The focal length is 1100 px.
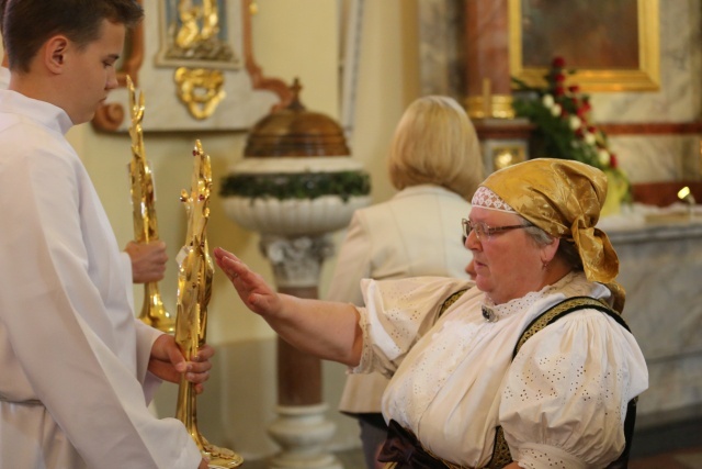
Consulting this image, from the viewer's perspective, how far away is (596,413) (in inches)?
93.0

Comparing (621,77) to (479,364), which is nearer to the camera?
(479,364)

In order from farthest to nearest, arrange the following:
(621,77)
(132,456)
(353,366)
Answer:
(621,77)
(353,366)
(132,456)

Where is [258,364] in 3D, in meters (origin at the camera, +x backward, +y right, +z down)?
(-5.95, -0.50, 0.70)

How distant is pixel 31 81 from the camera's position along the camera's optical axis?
7.75 feet

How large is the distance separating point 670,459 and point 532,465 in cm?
381

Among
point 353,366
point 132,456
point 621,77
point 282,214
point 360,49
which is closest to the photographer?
point 132,456

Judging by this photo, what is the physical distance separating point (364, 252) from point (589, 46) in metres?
4.90

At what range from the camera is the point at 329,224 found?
5.35m

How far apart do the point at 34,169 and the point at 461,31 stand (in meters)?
5.53

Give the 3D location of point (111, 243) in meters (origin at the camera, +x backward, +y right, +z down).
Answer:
(-2.38, -0.52, 0.02)

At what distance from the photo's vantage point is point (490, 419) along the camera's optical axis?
2.47 m

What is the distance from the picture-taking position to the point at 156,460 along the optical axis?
2.23 m

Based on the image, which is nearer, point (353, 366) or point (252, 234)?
point (353, 366)

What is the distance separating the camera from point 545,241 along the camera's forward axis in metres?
2.59

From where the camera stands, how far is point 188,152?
563 centimetres

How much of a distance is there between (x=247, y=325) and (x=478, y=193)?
136 inches

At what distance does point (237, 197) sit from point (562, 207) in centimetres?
297

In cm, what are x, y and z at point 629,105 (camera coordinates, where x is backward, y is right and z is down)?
(-847, 213, -98)

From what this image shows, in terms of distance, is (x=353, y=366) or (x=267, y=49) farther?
(x=267, y=49)

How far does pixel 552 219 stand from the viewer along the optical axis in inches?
101

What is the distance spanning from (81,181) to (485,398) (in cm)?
102

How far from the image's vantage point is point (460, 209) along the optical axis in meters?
3.91
